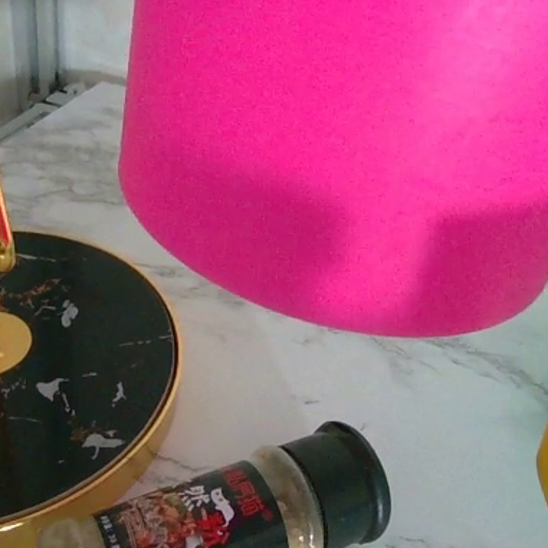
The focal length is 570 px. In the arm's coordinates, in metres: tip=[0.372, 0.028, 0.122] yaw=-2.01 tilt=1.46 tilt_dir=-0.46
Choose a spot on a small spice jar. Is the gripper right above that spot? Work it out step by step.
Small spice jar: pixel (226, 524)
Spot straight below the gripper: (256, 436)
Error right in the picture ≈ 0.005 m (as if seen from straight overhead; perspective puts the point's pixel left of the landing spot)
Error up in the picture ≈ 0.027 m (as if seen from straight overhead; perspective puts the point's pixel below the landing spot)
Picture right, in the arm's axes = (cos(yaw), sin(yaw)) = (cos(-2.01), sin(-2.01)) = (-0.425, -0.905)
Picture up, in the arm's axes = (-sin(yaw), cos(yaw)) = (0.905, -0.425)
Move = error right × picture right + error up × picture up = 0.005 × (-0.425, -0.905) + 0.027 × (0.905, -0.425) = (0.022, -0.016) m
Goal = tip + move = (0.372, 0.028) + (0.022, -0.016) = (0.394, 0.012) m
Length of the move = √(0.022² + (-0.016)²) = 0.027 m
Lined up (within 0.02 m)? 0.027 ≥ 0.02, so no
